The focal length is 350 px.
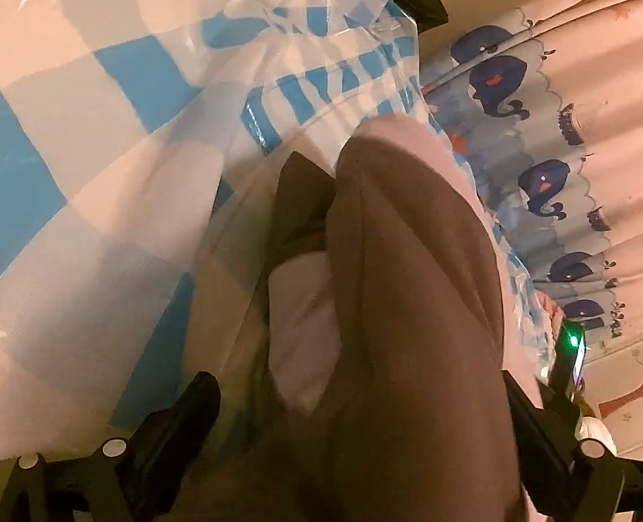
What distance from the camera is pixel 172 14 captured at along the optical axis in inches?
6.29

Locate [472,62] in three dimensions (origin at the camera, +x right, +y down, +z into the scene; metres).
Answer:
(0.455, -0.628, 0.889)

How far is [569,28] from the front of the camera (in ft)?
2.38

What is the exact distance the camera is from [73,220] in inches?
3.95

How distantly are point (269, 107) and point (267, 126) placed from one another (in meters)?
0.03

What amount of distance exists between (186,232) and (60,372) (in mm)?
74

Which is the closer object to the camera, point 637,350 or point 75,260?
point 75,260

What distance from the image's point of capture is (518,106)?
3.153 ft

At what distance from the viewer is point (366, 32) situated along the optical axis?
57.6 cm

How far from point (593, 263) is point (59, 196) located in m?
1.66

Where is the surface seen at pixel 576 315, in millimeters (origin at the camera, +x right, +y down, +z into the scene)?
(1258, 261, 1379)

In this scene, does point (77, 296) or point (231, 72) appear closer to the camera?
point (77, 296)

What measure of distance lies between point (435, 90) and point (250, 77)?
988mm

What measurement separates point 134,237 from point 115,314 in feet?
0.10

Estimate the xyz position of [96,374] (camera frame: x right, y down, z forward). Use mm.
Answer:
(-76, 36, 94)

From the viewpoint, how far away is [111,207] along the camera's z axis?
115mm

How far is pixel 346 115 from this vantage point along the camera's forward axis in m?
0.47

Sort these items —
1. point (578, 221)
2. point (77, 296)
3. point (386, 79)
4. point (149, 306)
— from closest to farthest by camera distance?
point (77, 296) → point (149, 306) → point (386, 79) → point (578, 221)

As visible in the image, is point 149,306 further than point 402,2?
No

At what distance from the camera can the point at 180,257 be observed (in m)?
0.13

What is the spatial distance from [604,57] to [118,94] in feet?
4.47

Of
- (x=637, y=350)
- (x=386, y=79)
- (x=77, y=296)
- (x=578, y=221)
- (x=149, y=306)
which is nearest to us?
(x=77, y=296)

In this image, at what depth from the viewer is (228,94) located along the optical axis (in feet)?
0.59
